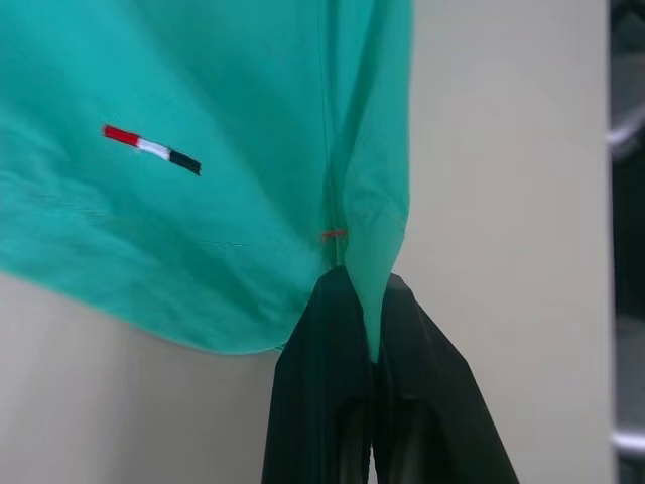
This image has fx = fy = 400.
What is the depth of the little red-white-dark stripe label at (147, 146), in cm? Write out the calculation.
Real size ≈ 3.1 cm
Opposite edges: (103, 128), (199, 168)
Size in the image = √((199 - 103)² + (168 - 128)²) = 104 px
Distance from the camera = focal length × real size / size in the image = 400 × 3.1 / 104 = 11.9 cm
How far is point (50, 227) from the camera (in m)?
0.11
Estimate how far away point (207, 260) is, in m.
0.11
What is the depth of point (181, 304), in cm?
10.8
